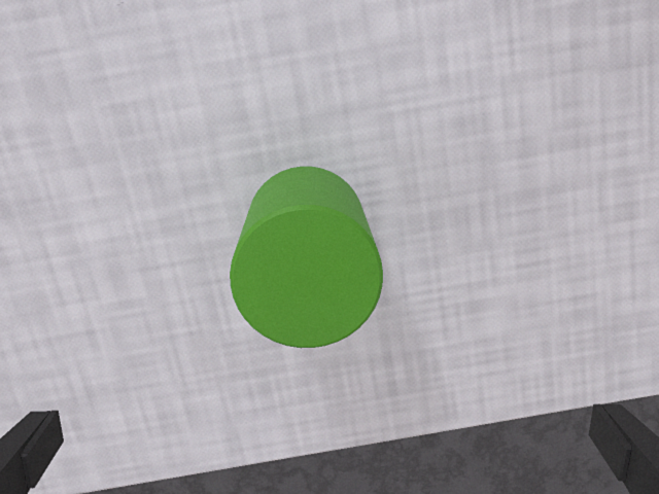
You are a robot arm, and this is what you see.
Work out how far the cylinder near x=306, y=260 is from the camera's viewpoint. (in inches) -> ~6.2 in
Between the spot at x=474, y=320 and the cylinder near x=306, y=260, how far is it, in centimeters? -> ~9.3 cm
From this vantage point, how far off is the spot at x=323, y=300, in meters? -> ~0.160 m
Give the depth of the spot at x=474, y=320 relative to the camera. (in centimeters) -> ~22.5 cm
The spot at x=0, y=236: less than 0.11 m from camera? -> No
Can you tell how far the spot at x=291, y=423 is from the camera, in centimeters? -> ~23.5 cm
